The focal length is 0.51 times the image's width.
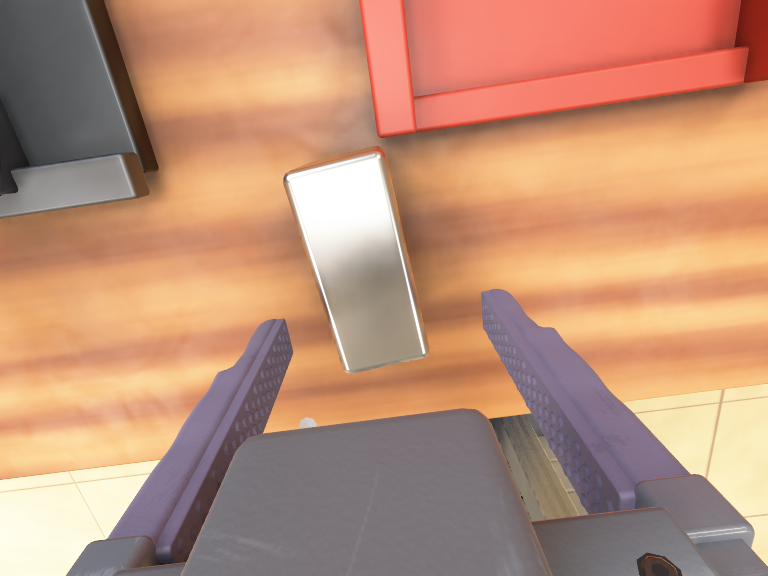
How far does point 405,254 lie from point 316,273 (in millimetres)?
36

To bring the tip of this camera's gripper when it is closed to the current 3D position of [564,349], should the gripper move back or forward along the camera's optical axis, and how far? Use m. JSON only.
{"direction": "back", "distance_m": 0.053}

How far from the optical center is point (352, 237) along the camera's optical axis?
15.4cm

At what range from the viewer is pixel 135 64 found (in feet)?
0.606

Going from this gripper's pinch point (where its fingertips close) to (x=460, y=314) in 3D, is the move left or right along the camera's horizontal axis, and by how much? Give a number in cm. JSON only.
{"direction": "right", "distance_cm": 4.4}

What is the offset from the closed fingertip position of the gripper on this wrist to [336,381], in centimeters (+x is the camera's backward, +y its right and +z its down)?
(-8.0, -3.0, 4.3)

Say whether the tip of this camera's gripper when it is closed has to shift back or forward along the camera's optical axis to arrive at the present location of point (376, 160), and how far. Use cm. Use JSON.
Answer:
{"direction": "back", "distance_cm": 2.4}

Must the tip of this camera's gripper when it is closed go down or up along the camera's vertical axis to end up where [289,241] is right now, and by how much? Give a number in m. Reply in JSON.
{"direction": "up", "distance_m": 0.040}

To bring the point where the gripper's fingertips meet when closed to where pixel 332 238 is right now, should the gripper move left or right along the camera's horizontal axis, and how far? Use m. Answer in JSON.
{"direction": "left", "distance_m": 0.020}

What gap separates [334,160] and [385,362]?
0.086 meters

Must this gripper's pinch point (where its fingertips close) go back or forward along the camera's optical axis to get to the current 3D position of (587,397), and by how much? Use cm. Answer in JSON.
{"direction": "back", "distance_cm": 7.4}

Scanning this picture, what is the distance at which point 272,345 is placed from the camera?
0.145m

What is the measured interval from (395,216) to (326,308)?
0.047m

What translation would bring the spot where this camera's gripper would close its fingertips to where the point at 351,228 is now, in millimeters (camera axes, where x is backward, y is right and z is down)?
(15, -13, -37)

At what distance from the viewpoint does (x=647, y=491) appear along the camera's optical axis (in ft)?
0.225

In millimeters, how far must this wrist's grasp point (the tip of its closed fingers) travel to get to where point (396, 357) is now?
17

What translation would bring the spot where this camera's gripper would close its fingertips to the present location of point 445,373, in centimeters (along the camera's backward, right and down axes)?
(-7.9, 3.8, 3.8)

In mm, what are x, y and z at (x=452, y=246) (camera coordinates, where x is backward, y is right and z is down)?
(-218, 37, -23)

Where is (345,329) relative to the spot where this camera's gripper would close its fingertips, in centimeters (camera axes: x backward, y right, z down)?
(0.0, -1.7, 0.3)

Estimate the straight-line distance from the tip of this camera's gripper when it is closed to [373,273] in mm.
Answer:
22
